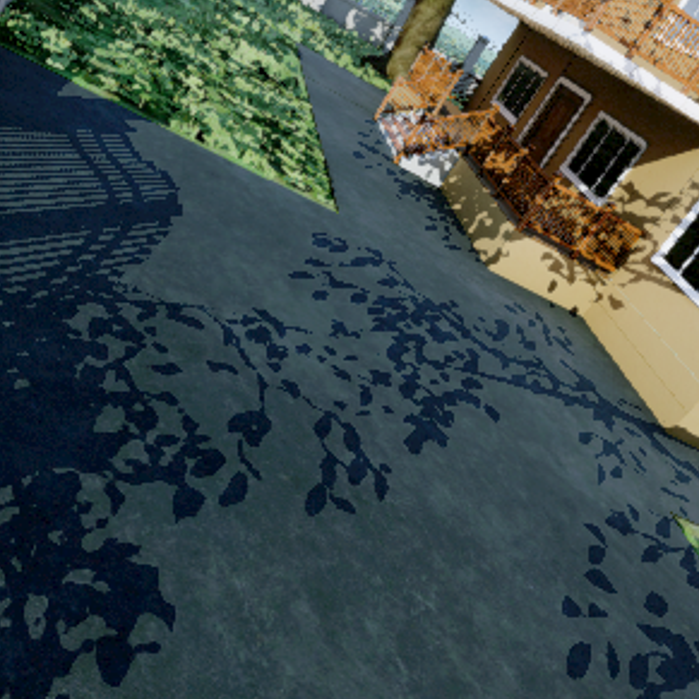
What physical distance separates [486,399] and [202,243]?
3.41 metres

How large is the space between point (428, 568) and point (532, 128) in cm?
1368

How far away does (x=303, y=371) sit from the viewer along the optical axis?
22.3 ft

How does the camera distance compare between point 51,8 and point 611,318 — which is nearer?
point 51,8

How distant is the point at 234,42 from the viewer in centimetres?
1536

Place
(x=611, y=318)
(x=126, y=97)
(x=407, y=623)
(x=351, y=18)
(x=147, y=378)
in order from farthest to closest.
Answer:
(x=351, y=18) → (x=611, y=318) → (x=126, y=97) → (x=147, y=378) → (x=407, y=623)

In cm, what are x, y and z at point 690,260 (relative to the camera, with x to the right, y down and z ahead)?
(504, -139, 1142)

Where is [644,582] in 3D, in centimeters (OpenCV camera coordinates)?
(258, 196, 721)

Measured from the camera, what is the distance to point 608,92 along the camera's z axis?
1481 centimetres

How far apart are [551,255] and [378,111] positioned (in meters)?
6.68

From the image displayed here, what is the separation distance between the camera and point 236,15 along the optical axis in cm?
1839

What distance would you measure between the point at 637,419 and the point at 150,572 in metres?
7.91

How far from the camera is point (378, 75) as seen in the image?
2275 cm

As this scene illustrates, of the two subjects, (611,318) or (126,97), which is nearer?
(126,97)

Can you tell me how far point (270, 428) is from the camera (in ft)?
19.4

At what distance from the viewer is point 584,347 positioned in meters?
11.9

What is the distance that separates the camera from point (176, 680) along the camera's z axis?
3.96m

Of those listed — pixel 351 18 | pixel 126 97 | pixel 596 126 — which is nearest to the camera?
pixel 126 97

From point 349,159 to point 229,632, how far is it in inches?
402

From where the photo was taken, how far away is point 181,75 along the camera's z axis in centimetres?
1165

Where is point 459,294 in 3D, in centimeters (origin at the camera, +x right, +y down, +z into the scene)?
(152, -84, 1069)

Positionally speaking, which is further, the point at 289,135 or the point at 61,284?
the point at 289,135

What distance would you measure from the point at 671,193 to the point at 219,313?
8.64 meters
